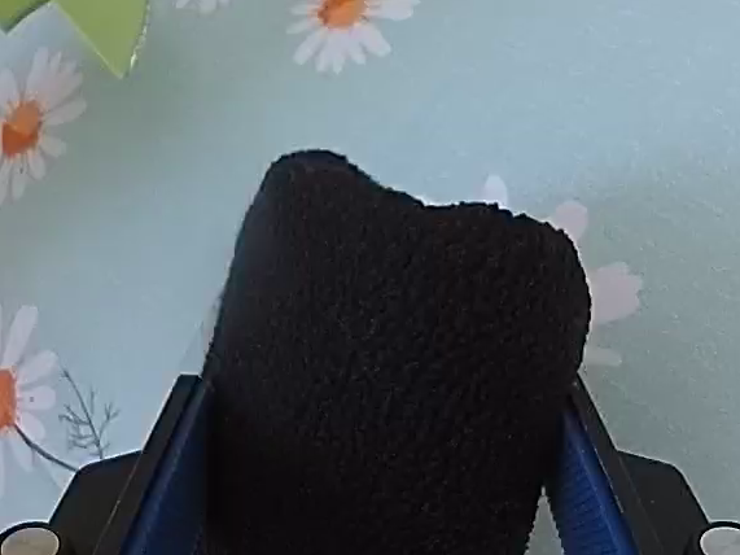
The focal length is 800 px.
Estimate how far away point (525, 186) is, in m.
0.188
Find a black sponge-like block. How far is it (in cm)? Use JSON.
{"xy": [394, 349], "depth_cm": 9.6}
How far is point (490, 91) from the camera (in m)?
0.201
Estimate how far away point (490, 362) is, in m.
0.095
